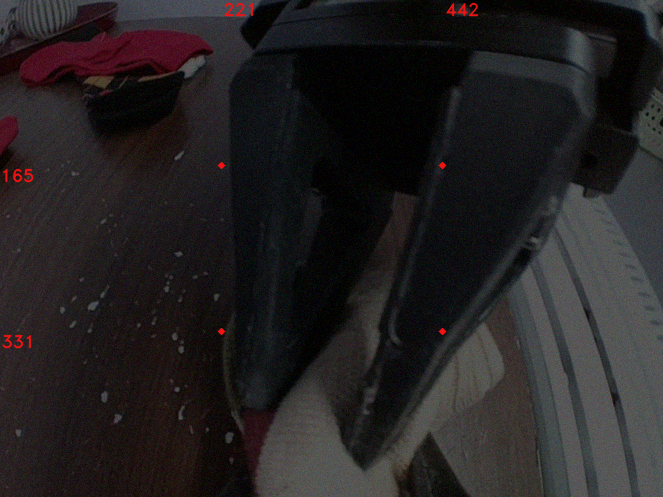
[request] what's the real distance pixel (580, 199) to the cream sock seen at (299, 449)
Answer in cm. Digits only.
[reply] 27.1
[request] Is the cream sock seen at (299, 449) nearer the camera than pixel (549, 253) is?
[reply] Yep
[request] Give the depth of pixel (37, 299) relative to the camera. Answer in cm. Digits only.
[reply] 11.3
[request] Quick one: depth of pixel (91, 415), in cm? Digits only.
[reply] 9.2
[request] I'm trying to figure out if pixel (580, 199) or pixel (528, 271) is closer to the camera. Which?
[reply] pixel (528, 271)
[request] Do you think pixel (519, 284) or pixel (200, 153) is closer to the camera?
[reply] pixel (519, 284)
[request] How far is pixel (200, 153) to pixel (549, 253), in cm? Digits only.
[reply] 21.5
